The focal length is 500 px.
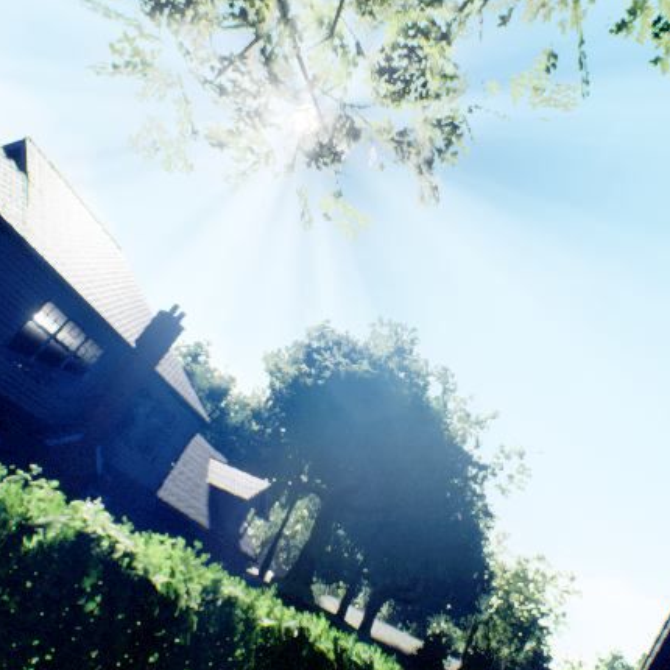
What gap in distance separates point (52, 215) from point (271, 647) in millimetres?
14269

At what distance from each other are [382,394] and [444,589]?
31120mm

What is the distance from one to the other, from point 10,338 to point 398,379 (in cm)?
3980

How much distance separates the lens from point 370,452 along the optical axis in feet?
168

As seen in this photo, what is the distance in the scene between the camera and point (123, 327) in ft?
57.9

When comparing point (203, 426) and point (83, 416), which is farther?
point (203, 426)

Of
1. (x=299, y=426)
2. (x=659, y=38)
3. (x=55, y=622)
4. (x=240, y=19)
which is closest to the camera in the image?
(x=659, y=38)

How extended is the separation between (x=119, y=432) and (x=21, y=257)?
53.1 ft

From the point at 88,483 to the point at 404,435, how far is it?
37.7m

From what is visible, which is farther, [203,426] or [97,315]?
[203,426]

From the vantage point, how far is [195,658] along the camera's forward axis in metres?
7.75

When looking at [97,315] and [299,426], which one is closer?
[97,315]

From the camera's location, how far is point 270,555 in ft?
168

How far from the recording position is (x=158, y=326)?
59.5 feet

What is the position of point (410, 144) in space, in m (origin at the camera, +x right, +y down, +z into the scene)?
(1.42, -3.51, 9.02)

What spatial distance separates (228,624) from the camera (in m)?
8.68

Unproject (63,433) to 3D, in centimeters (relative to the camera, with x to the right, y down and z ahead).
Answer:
(-810, 297, 1551)

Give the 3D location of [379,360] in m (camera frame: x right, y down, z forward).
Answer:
(4.90, 2.72, 52.70)

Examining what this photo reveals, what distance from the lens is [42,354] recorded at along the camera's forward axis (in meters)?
25.2

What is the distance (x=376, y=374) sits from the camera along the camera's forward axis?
48259mm

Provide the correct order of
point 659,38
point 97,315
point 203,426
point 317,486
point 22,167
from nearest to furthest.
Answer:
point 659,38 < point 97,315 < point 22,167 < point 203,426 < point 317,486

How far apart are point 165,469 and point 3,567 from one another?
16.7 m

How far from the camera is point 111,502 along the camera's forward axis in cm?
1877
